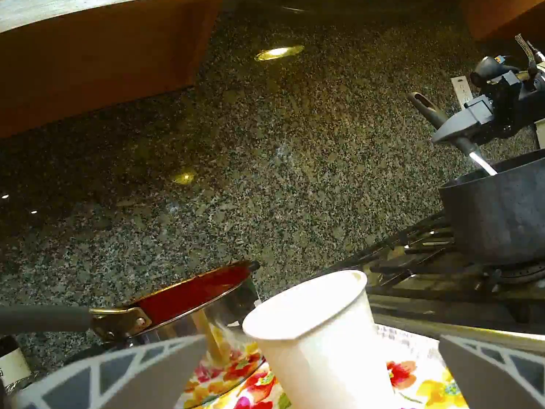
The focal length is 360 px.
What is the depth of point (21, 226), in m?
0.520
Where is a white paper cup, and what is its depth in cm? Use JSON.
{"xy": [325, 367], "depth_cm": 19.0}
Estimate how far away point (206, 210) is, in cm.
66.3
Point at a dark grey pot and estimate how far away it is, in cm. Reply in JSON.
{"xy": [514, 210], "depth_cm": 33.0}
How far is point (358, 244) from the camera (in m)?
0.815
